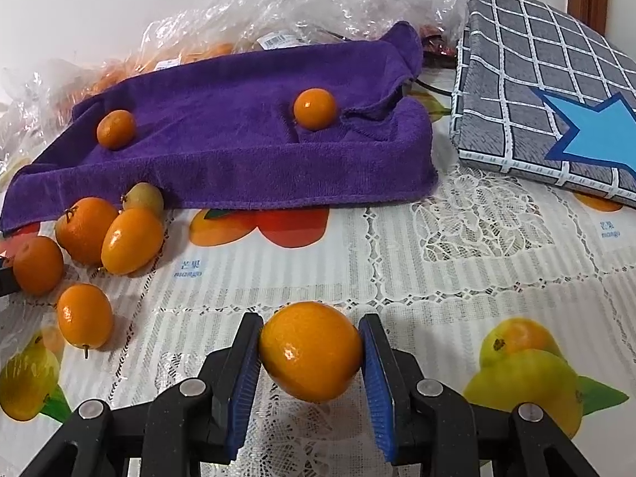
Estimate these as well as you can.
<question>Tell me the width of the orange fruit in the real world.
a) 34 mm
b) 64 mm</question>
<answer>a) 34 mm</answer>
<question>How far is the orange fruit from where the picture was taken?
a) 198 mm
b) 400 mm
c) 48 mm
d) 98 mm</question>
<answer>d) 98 mm</answer>
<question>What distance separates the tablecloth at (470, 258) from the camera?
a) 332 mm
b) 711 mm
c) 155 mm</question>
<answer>c) 155 mm</answer>
